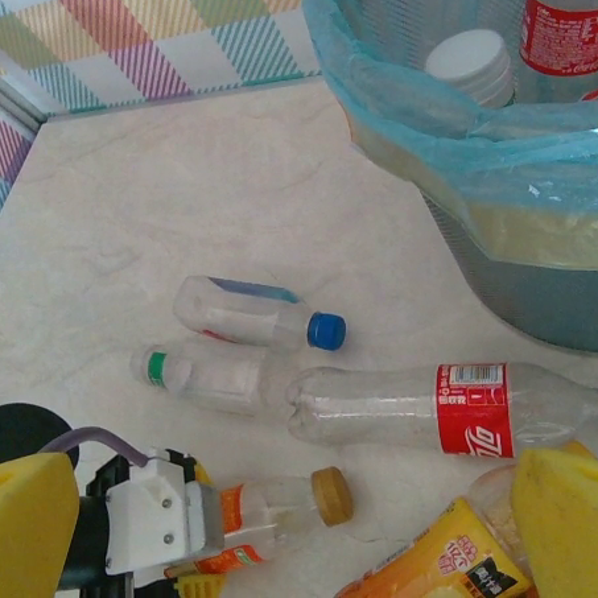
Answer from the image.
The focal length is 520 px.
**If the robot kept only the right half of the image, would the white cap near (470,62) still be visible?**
Yes

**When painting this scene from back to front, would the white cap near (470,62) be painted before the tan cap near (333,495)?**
No

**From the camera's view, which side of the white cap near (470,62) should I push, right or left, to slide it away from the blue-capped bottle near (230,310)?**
Left

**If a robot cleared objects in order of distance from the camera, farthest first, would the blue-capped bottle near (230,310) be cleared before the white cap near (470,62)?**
Yes

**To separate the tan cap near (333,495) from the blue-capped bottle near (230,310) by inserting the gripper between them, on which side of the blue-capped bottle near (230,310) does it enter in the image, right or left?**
Right

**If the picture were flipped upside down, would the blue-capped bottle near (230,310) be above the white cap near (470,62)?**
Yes

